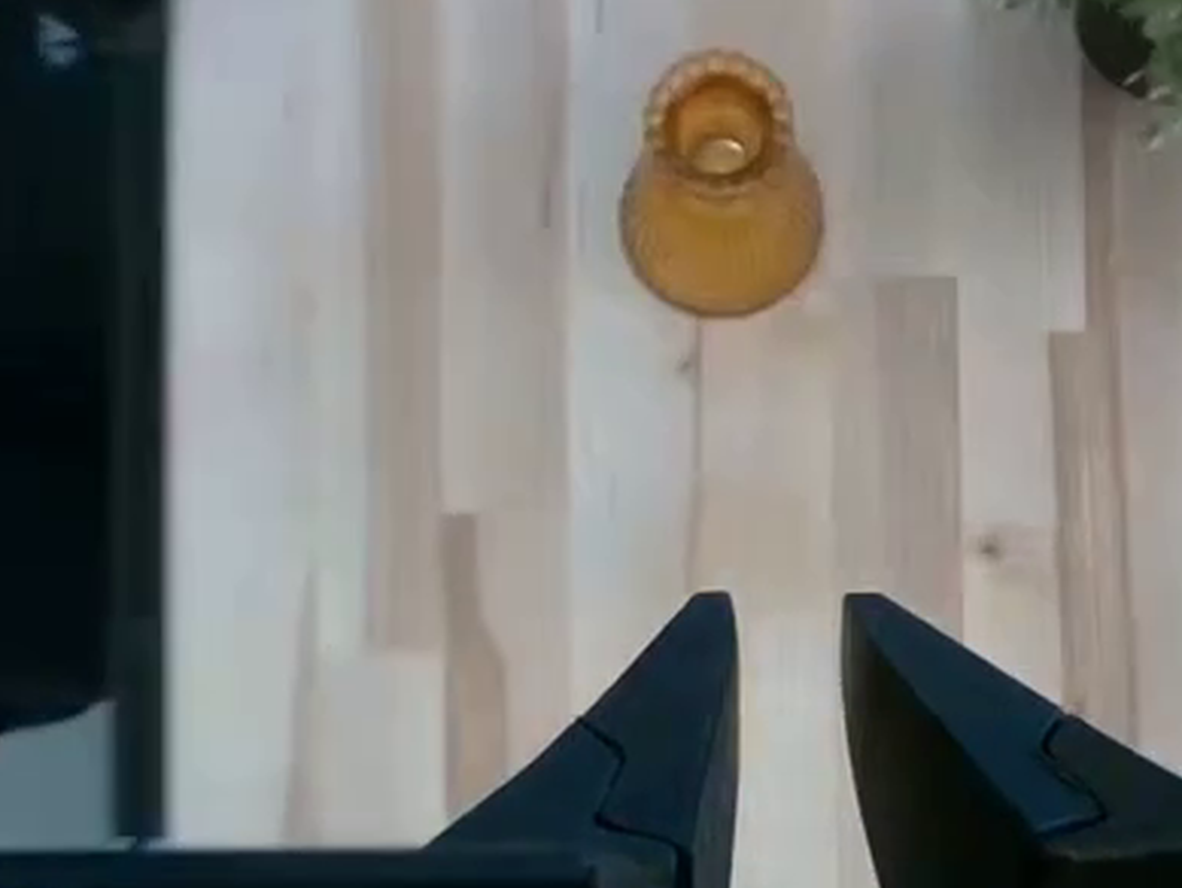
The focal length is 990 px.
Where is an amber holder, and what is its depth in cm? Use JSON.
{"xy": [721, 193], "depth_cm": 27.4}
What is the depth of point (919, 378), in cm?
33.3
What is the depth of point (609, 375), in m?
0.335
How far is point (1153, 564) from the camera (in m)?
0.329
